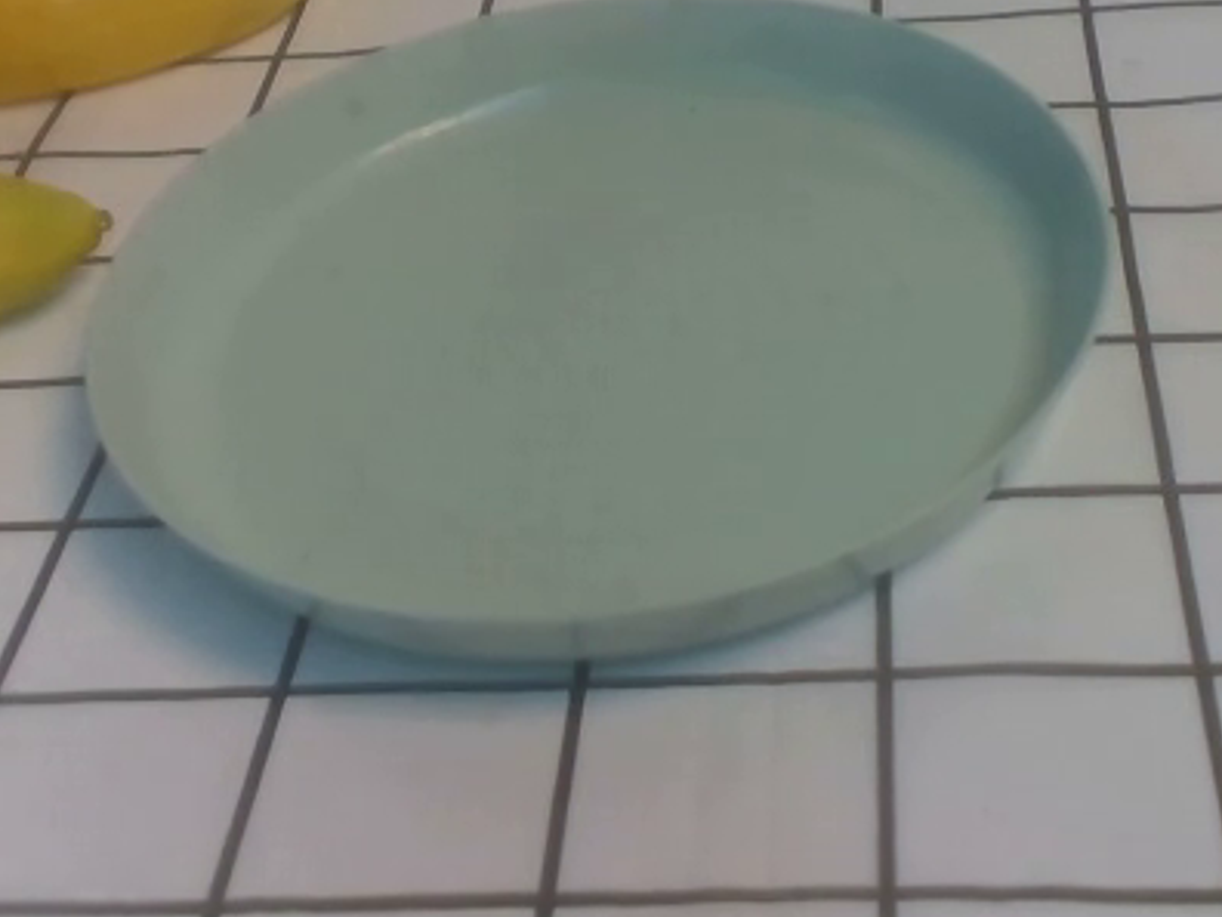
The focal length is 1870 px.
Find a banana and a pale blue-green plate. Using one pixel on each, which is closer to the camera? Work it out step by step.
Banana: pixel (87, 1), depth ~ 44.5 cm
Pale blue-green plate: pixel (615, 325), depth ~ 36.9 cm
Compare the depths: 36.9 < 44.5
Closer to the camera: pale blue-green plate
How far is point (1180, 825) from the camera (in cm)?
27.1
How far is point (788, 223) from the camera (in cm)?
38.9
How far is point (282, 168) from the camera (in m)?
0.406
